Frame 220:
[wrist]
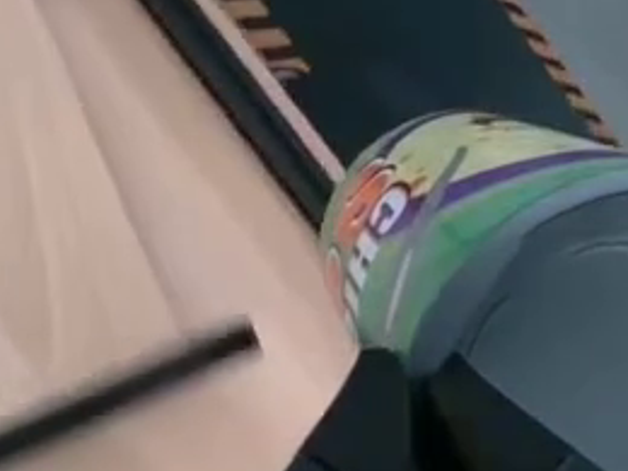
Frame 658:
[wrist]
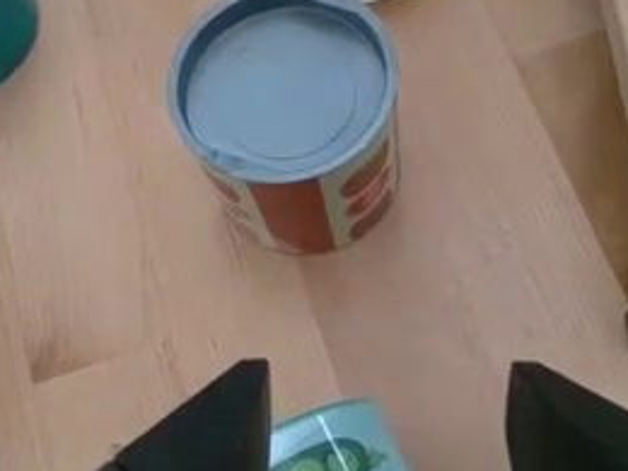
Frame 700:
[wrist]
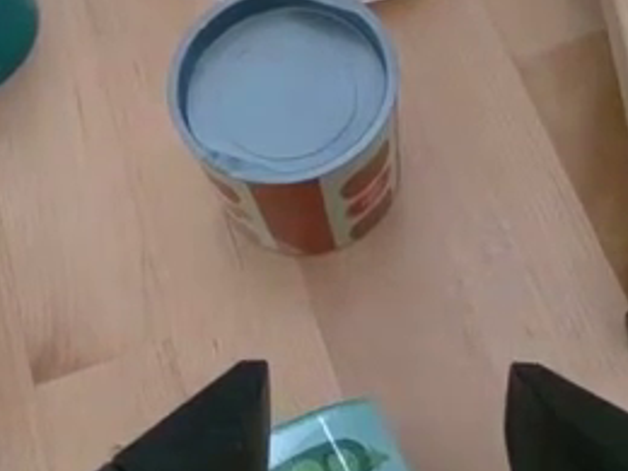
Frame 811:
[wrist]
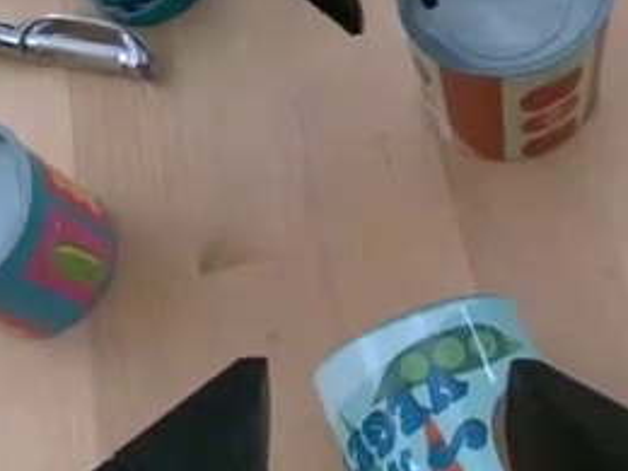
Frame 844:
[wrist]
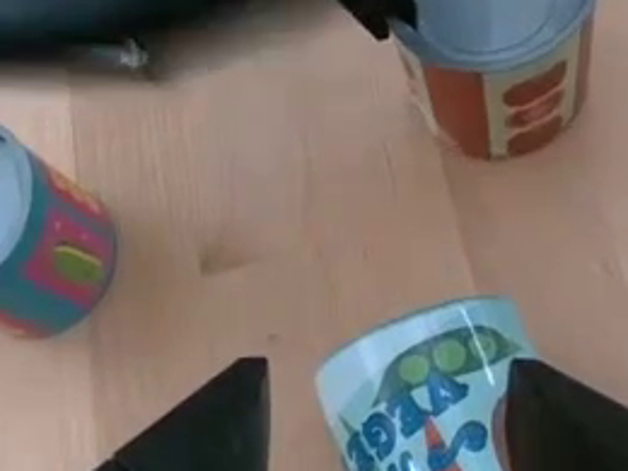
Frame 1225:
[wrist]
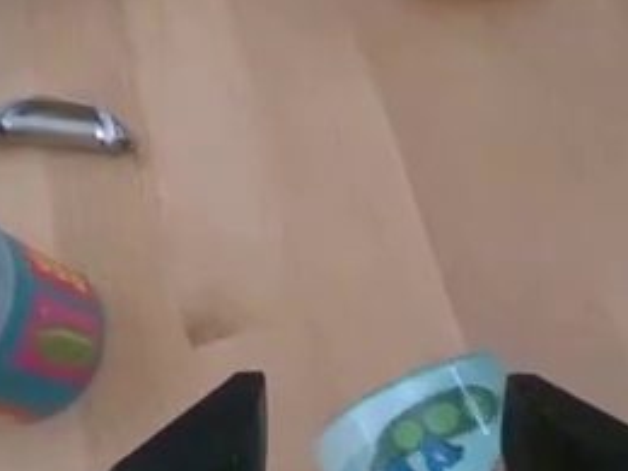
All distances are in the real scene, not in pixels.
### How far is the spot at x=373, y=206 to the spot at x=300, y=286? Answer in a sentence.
That's roughly 39mm.

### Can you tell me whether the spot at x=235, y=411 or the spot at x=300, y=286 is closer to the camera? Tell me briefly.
Looks like the spot at x=235, y=411.

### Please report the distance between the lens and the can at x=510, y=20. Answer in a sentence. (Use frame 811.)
Its depth is about 227mm.

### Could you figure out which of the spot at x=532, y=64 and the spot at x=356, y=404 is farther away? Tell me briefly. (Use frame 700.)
Probably the spot at x=532, y=64.

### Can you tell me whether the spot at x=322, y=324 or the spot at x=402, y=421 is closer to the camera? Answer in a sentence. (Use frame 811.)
It's the spot at x=402, y=421.

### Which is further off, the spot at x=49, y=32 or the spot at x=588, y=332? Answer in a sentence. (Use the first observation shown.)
The spot at x=49, y=32 lies farther out.

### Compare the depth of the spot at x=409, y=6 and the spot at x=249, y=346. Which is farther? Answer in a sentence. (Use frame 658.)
That's the spot at x=409, y=6.

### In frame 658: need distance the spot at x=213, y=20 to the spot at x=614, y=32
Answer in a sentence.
I'd say 116mm.

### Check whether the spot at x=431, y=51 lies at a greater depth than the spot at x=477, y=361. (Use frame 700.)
Yes

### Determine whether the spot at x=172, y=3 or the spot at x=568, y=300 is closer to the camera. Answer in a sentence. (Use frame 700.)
That would be the spot at x=568, y=300.

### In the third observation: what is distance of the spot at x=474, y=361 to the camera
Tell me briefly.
Approximately 239mm.

